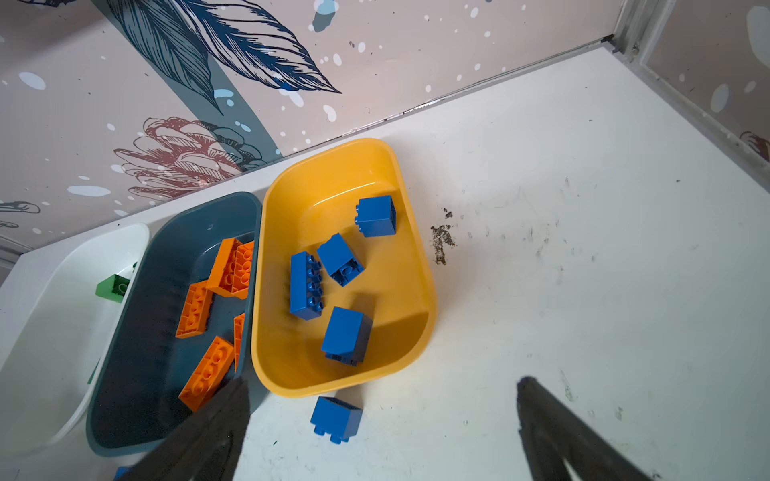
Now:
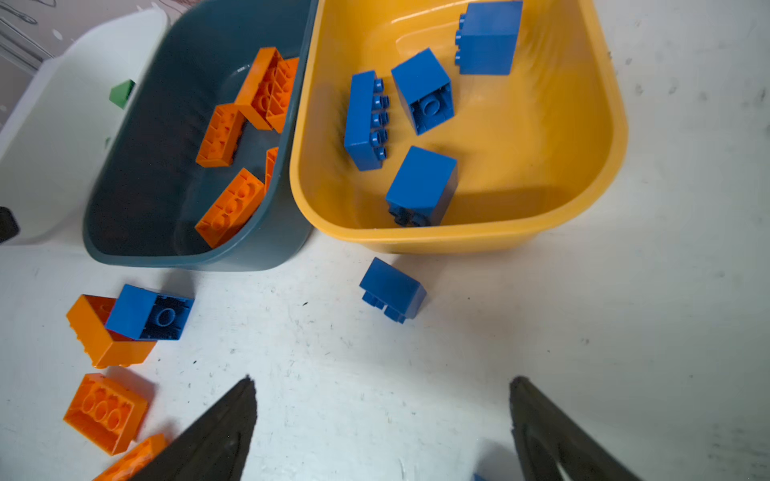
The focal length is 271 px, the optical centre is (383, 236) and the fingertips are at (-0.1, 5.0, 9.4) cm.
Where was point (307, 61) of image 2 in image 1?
[258, 255]
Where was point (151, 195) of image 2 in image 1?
[140, 378]
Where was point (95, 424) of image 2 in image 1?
out of view
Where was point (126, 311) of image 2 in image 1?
out of view
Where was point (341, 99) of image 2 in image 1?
[285, 273]
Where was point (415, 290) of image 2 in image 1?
[350, 414]
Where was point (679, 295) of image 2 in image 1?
[511, 373]
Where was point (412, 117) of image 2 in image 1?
[335, 279]
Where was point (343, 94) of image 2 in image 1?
[286, 270]
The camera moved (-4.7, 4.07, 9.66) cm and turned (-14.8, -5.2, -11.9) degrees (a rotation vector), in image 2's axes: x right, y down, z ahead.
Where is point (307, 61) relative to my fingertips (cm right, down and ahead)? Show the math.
Match in image 1: (258, 255)
Lens distortion: small, but non-square pixels can throw off triangulation
Estimated depth ≈ 18.1 cm
Right of the camera ≈ -5.1 cm
Down from the camera ≈ -11.0 cm
From the fingertips = (right, down, depth) - fingertips = (-5.1, -11.0, 18.1) - (-0.1, 5.0, 9.4) = (-5.0, -16.0, 8.7) cm
Between the fingers? no
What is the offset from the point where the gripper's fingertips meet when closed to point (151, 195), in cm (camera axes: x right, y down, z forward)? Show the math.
Match in image 1: (140, 378)
Lens distortion: small, but non-square pixels can throw off triangulation
Estimated depth ≈ 23.2 cm
Right of the camera ≈ -20.1 cm
Down from the camera ≈ -3.3 cm
From the fingertips = (right, down, depth) - fingertips = (-20.1, -3.3, 23.2) - (-0.1, 5.0, 9.4) = (-20.0, -8.3, 13.8) cm
Between the fingers? no
